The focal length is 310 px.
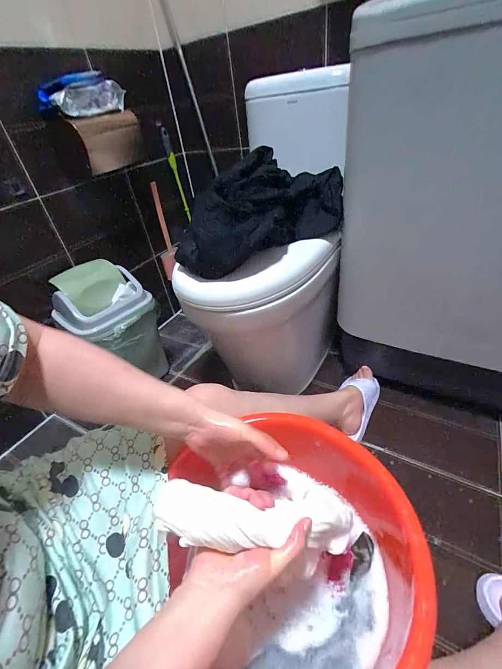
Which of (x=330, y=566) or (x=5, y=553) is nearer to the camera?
(x=5, y=553)

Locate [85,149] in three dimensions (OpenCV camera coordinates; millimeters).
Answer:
(-442, -495, 824)

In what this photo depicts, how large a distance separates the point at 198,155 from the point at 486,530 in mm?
1449

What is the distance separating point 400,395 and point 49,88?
4.041ft

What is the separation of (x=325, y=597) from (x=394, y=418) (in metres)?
0.556

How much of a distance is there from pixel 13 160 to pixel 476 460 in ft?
4.551

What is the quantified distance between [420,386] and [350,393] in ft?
0.727

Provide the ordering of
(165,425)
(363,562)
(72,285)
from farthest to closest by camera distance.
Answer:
(72,285) > (363,562) > (165,425)

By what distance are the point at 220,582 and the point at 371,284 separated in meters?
0.698

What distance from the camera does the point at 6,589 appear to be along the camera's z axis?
0.972 feet

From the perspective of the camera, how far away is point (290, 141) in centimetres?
99.8

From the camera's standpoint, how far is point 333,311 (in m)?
0.880

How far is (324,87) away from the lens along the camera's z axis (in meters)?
0.755

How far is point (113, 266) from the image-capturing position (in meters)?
0.931

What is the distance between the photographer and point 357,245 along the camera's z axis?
0.740 m

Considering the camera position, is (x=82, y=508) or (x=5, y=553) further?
(x=82, y=508)

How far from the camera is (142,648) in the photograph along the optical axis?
25.7 centimetres

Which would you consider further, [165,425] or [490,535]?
[490,535]

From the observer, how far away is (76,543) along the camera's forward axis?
1.302 ft

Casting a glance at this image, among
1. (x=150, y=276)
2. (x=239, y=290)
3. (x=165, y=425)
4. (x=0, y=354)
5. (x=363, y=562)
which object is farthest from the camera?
(x=150, y=276)

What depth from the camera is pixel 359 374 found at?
91.5cm

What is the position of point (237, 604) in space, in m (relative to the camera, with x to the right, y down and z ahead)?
(-0.013, 0.252, 0.288)

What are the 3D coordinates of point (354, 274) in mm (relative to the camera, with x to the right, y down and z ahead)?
(263, -153, 785)
